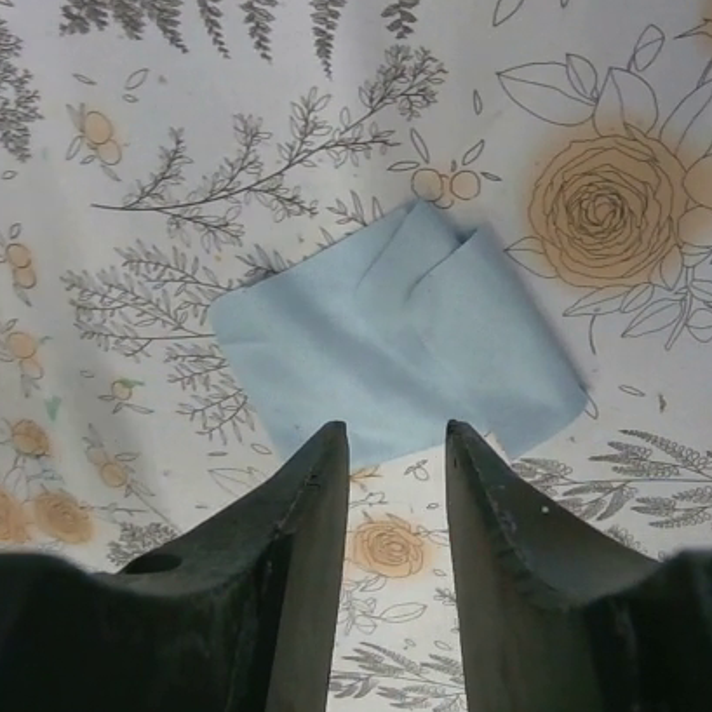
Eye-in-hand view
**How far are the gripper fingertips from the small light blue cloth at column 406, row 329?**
About 2.6 inches.

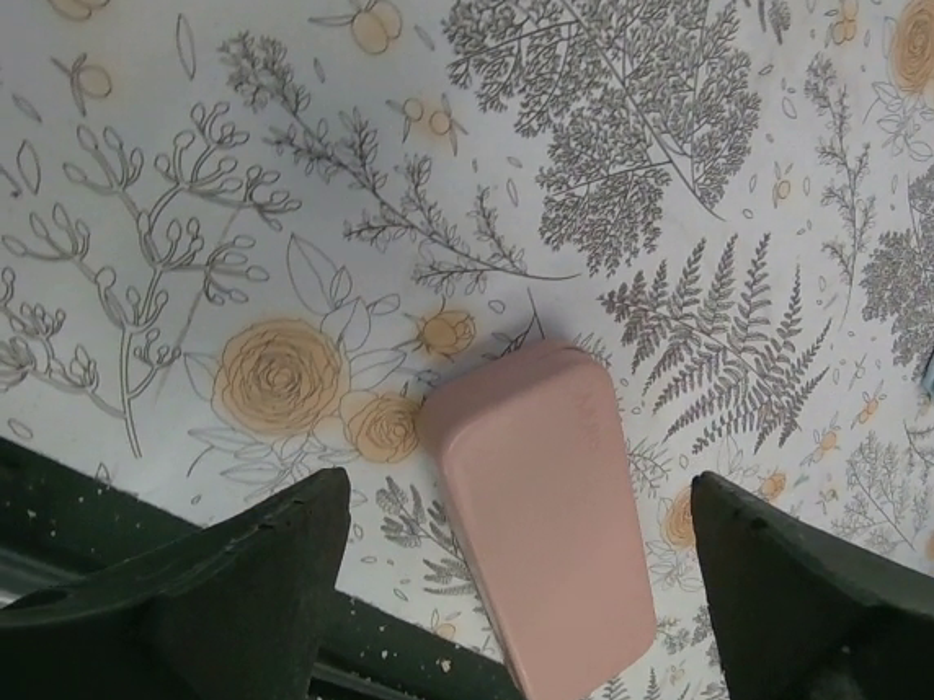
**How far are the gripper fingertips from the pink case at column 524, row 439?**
About 2.5 inches.

